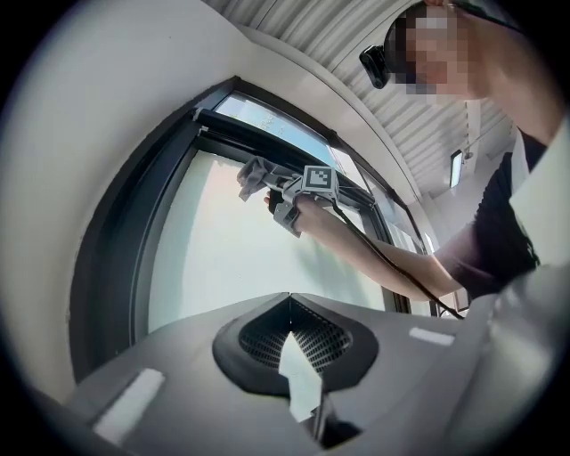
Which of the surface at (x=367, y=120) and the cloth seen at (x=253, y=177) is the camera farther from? The surface at (x=367, y=120) is the farther one.
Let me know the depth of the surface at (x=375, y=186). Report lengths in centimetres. I'd estimate 166.2 centimetres.
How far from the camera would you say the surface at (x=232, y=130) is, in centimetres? 30.8 centimetres from the camera.
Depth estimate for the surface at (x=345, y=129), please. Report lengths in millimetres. The surface at (x=345, y=129) sits about 1095 millimetres away.
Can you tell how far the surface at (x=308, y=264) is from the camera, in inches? 14.7 inches.
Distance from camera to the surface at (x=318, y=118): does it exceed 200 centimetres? no
